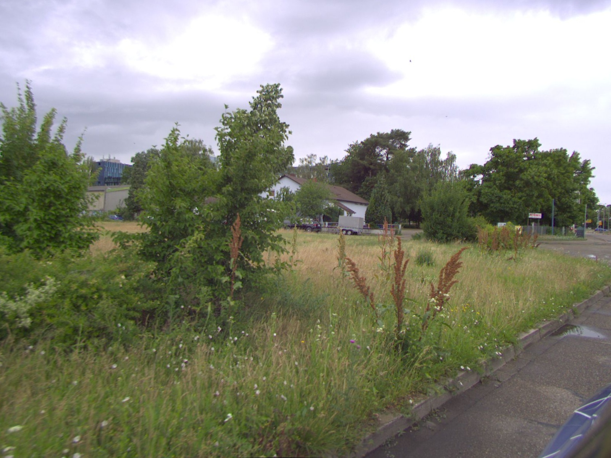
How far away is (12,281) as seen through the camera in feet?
10.8

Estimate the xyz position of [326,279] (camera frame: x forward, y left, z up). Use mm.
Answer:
(6535, -345, -836)

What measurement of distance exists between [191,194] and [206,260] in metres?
1.08

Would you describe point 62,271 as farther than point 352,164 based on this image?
No

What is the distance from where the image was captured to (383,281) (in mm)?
6552

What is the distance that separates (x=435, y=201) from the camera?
22.2 meters

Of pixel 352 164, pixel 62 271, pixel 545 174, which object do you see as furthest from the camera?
pixel 352 164

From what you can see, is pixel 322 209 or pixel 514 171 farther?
pixel 322 209

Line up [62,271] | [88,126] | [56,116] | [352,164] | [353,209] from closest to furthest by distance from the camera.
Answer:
[62,271], [88,126], [56,116], [353,209], [352,164]

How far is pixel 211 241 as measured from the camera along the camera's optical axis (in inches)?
173

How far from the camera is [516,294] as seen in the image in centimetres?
717

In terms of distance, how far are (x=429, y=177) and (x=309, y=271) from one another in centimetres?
7666

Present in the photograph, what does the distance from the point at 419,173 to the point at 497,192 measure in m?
44.8

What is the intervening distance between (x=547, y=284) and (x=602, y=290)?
62.7 inches

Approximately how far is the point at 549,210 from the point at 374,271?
4380 centimetres

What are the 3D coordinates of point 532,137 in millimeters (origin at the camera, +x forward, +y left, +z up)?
(39461, -22664, 8819)

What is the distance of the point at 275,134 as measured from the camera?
4784 mm

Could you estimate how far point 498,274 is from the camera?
862cm

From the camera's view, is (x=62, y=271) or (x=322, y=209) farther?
(x=322, y=209)

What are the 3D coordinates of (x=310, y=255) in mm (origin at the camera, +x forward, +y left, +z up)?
(10550, -113, -711)

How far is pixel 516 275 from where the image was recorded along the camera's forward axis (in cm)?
927

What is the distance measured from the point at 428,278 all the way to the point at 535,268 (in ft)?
17.4

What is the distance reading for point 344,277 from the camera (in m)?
6.94
